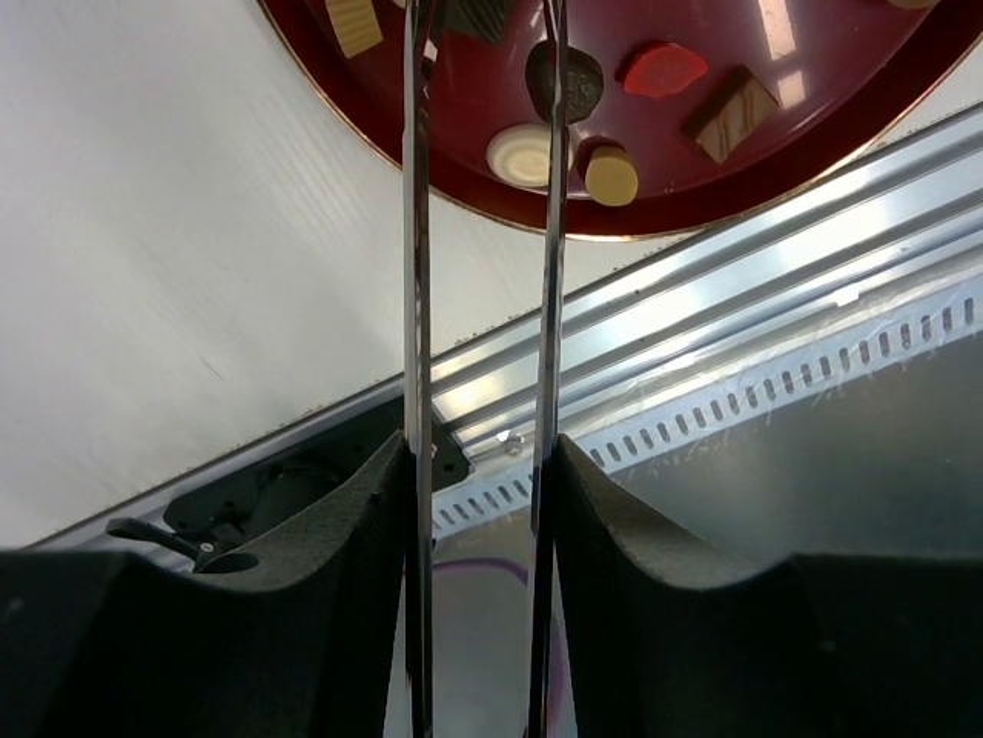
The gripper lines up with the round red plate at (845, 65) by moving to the right.
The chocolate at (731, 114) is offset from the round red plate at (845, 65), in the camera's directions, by 5.0 cm left, 2.3 cm down and 0.3 cm back.
